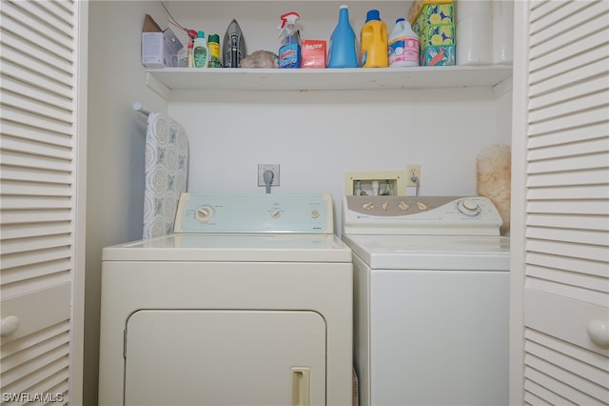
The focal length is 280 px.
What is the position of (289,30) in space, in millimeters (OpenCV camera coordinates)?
(-76, -891, 1465)

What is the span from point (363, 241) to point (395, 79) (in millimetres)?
903

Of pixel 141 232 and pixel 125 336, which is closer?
pixel 125 336

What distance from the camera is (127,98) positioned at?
1.25 metres

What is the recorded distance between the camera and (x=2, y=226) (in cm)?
59

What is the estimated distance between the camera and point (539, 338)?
0.65 meters

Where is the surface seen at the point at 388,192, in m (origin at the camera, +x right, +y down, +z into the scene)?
(0.48, -0.06, 1.61)

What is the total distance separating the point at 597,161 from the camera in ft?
1.83

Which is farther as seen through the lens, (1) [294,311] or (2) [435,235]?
(2) [435,235]

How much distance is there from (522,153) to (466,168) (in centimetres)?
101

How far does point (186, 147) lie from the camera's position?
1.52m

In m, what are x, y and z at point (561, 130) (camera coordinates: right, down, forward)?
(0.56, -0.16, 0.61)

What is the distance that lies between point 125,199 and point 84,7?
73 cm

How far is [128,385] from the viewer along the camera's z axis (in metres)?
0.85

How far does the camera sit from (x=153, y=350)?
845 mm

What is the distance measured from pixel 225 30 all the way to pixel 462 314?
5.88 feet

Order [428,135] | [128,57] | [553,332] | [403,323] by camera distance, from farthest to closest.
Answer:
[428,135] → [128,57] → [403,323] → [553,332]

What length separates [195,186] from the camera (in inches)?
64.4

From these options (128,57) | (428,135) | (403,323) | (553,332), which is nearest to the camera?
(553,332)

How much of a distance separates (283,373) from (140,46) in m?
1.51

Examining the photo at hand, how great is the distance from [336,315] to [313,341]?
0.34 feet

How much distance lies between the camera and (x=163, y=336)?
0.85 m

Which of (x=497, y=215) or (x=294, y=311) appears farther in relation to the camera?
(x=497, y=215)
